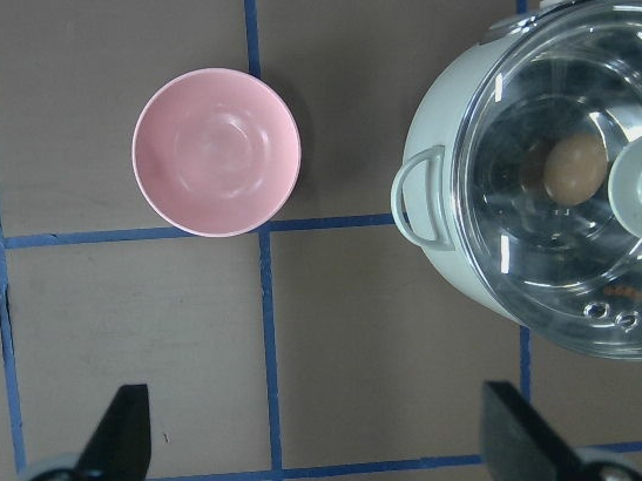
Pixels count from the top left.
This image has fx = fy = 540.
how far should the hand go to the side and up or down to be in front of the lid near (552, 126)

right: 21.9 centimeters and up: 8.9 centimeters

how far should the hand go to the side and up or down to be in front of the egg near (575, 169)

right: 22.6 centimeters and up: 5.4 centimeters

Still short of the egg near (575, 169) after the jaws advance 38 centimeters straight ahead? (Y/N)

N

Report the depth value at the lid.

roughly 44.4 centimeters

